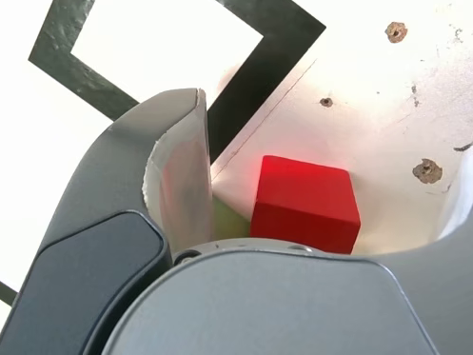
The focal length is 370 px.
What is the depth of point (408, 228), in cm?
17.8
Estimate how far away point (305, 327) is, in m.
0.051
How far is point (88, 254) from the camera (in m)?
0.068
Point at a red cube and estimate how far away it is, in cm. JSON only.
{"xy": [305, 202], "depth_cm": 14.7}
